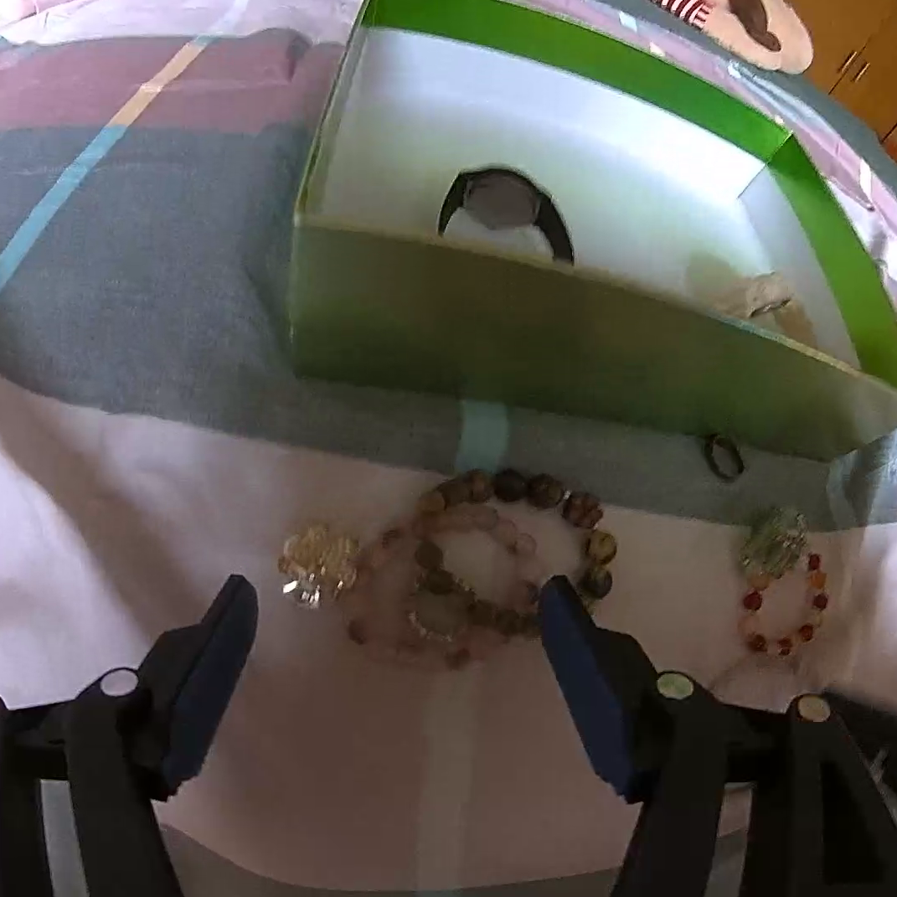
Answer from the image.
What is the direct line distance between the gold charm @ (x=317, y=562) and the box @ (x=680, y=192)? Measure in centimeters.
30.3 centimeters
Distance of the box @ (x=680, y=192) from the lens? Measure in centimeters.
25.8 centimeters
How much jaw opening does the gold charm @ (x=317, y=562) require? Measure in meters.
0.023 meters
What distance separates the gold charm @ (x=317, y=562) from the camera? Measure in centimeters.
14.0 centimeters
